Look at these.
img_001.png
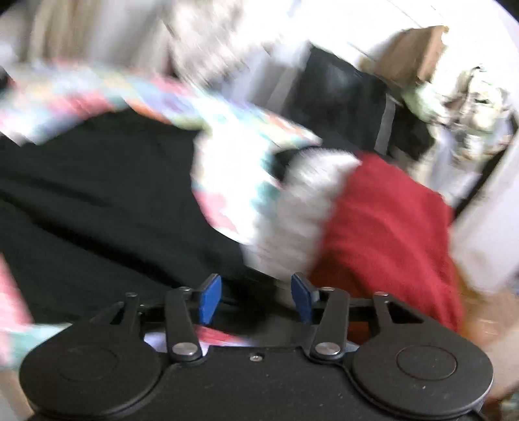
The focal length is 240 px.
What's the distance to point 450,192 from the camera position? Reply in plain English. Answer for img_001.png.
I'd estimate 1057 millimetres.
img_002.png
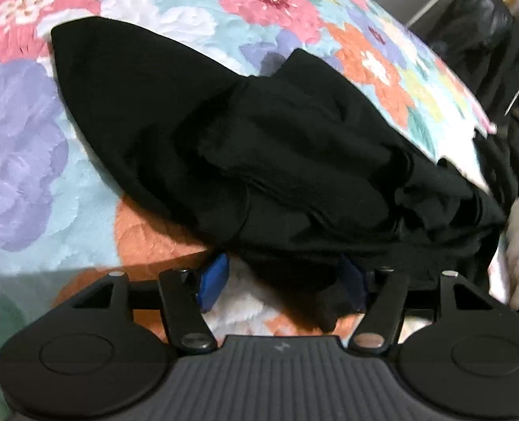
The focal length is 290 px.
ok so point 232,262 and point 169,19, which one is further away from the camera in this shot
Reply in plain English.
It's point 169,19.
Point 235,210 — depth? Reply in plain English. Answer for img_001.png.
315 millimetres.
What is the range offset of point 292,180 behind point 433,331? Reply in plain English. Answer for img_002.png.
107 millimetres behind.
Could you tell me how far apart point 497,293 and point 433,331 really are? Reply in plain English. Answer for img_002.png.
Roughly 396 millimetres in a straight line.
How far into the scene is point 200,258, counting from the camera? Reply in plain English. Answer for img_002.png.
Its depth is about 146 millimetres.
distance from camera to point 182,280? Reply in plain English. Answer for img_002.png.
Somewhere near 99 millimetres.
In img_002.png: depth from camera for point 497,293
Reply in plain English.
That's 306 millimetres.
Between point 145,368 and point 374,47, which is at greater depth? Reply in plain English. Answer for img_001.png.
Point 374,47 is deeper.
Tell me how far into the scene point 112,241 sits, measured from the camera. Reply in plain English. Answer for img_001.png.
Maybe 208 millimetres.
